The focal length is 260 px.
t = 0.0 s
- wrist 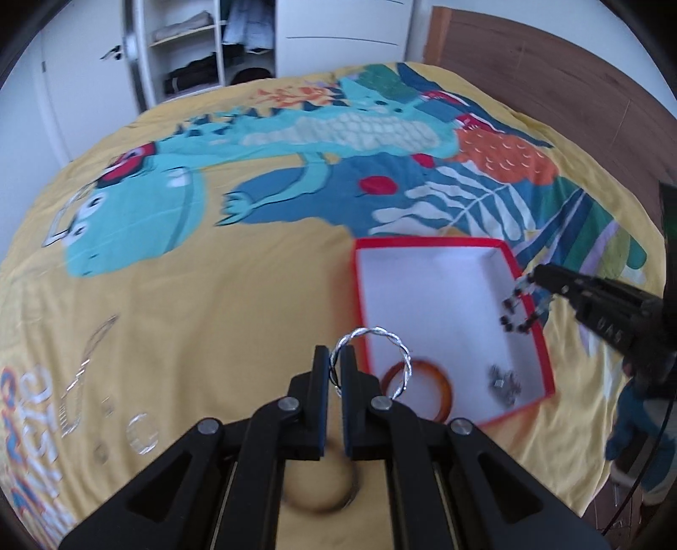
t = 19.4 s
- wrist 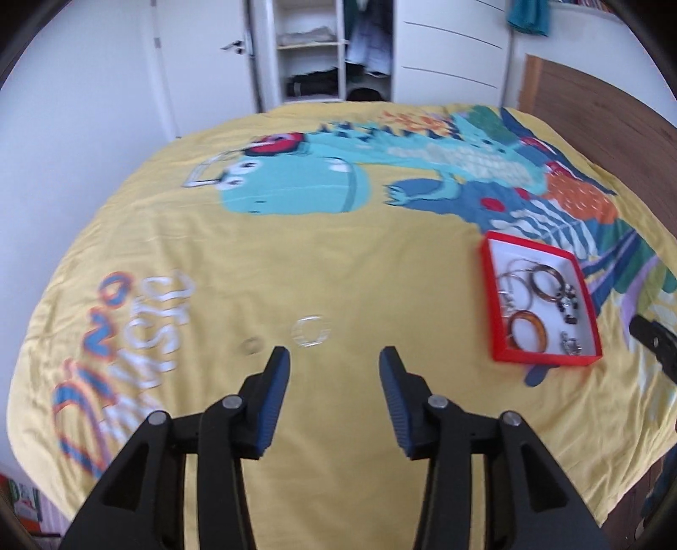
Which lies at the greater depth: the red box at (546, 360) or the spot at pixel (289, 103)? The spot at pixel (289, 103)
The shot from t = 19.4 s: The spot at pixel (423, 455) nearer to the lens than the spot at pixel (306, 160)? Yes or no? Yes
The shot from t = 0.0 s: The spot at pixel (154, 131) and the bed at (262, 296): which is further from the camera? The spot at pixel (154, 131)
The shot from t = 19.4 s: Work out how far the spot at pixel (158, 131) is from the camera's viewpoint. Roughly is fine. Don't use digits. One thousand five hundred seventy-one millimetres
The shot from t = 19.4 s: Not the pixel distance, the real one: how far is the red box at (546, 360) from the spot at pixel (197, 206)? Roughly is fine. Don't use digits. Six hundred seventy-five millimetres
